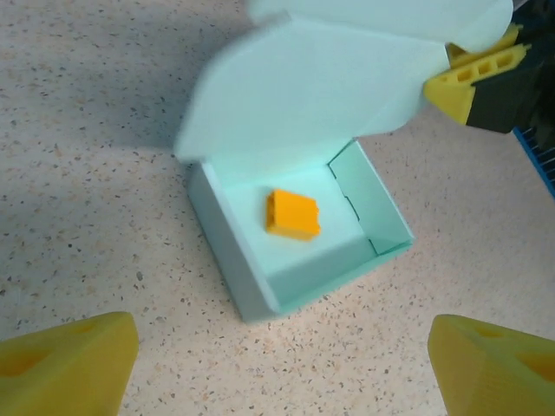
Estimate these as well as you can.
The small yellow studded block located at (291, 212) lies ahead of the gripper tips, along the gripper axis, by 16.2 cm.
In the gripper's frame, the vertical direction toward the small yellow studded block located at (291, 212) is down.
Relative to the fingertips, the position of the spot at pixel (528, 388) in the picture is lower.
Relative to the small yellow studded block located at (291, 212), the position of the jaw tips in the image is lower.
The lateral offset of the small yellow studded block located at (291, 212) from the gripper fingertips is 0.7 cm to the right.
